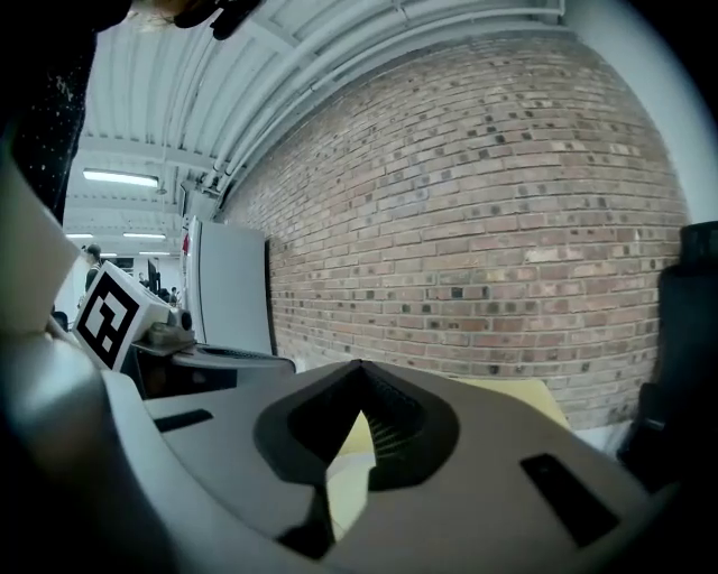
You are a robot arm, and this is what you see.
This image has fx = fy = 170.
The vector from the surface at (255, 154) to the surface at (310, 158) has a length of 1.286 m.
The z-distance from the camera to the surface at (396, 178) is 0.715 m.
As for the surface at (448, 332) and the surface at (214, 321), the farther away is the surface at (214, 321).
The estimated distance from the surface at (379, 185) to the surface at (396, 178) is 0.092 m.
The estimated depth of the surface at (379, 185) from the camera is 0.768 m.
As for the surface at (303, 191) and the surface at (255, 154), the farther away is the surface at (255, 154).
